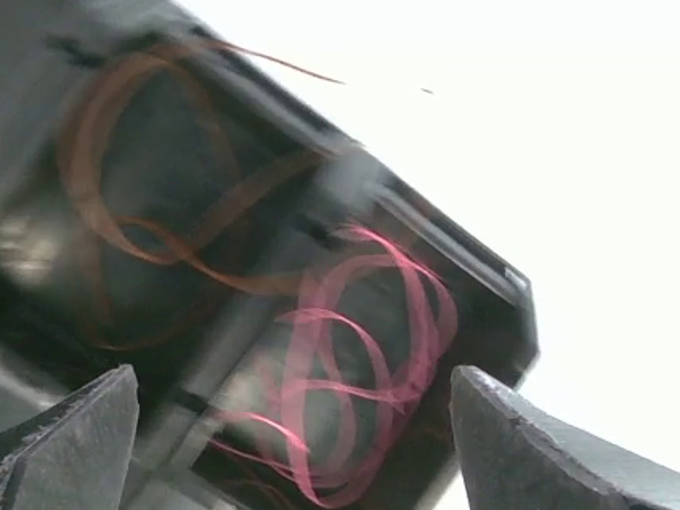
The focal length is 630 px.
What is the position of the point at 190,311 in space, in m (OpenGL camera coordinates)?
(-0.081, -0.031, -0.334)

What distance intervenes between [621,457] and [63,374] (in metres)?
0.24

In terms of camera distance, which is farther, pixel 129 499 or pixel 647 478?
pixel 129 499

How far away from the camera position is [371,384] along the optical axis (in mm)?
351

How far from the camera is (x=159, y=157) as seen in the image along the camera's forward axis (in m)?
0.33

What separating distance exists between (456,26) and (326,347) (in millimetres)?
193

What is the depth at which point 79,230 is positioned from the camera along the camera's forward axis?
0.32 metres

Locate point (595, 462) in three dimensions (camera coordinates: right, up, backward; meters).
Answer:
(0.036, -0.029, -0.089)

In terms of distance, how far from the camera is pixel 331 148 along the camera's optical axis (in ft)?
1.00

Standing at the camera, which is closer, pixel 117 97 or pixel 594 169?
pixel 117 97

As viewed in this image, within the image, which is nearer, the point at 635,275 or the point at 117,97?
the point at 117,97

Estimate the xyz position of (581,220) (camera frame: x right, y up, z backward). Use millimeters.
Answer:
(142, 20, -382)

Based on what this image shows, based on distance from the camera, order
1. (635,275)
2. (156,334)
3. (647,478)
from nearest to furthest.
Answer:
1. (647,478)
2. (156,334)
3. (635,275)

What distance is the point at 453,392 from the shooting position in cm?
15.0

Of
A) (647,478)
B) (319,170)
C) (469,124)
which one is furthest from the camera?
(469,124)

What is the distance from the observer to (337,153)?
11.90 inches

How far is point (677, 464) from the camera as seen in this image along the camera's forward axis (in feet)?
1.32

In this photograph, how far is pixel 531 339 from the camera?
11.81 inches

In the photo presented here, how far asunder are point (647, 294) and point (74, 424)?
371 mm

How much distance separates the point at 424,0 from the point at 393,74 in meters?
0.04

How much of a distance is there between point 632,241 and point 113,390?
34.7 centimetres

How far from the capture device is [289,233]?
0.27 meters

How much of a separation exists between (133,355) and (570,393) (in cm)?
25.9
